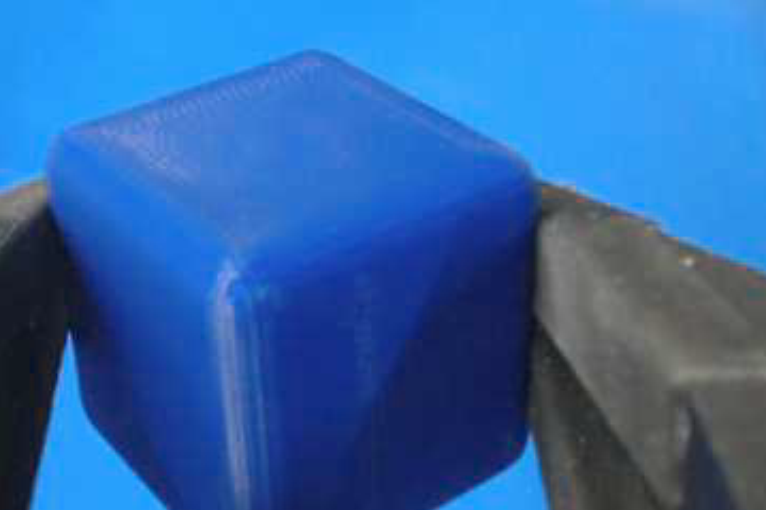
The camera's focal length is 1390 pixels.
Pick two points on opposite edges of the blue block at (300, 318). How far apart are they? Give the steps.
Actual span ≈ 5.2 cm
Edges: (82, 390), (530, 243)
Span in pixels = √((530 − 82)² + (390 − 243)²) = 472 px
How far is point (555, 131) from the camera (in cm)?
63.0
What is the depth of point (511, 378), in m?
0.142
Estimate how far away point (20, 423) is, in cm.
13.1
